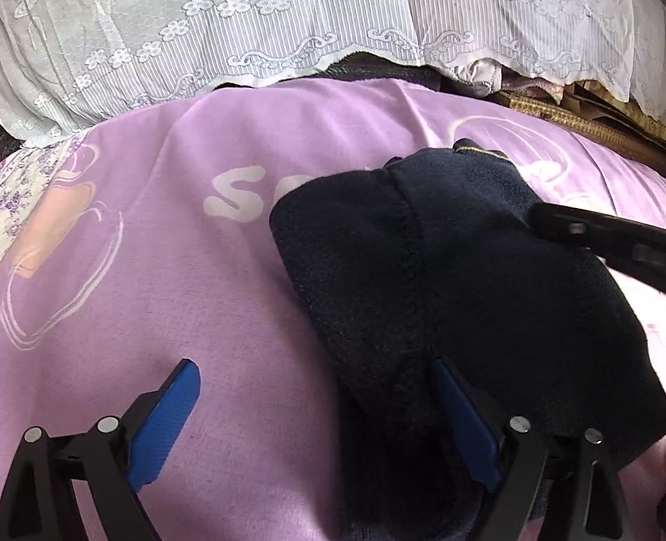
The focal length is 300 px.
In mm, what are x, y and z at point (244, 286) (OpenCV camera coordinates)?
(-46, 8, 150)

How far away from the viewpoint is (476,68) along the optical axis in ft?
1.25

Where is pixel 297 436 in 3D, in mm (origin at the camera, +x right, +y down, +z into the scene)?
(-13, 64, 102)

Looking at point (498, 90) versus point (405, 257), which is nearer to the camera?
point (405, 257)

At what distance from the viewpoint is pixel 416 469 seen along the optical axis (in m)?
0.09

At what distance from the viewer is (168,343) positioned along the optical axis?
0.415 ft

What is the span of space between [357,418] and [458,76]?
52.8cm

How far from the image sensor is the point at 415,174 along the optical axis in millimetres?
157

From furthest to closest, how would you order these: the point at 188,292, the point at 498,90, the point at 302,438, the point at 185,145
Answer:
the point at 498,90 > the point at 185,145 > the point at 188,292 > the point at 302,438

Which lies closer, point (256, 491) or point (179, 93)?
point (256, 491)

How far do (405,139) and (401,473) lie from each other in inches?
10.67

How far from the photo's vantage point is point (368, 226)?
13.7 cm

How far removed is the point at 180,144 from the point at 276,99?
0.13m

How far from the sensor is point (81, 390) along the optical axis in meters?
0.10

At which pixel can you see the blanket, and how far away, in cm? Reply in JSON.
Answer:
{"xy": [242, 304], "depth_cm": 14.3}

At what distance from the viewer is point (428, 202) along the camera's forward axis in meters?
0.14

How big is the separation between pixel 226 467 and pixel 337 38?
0.53 metres

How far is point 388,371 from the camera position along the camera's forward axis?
10.7 cm
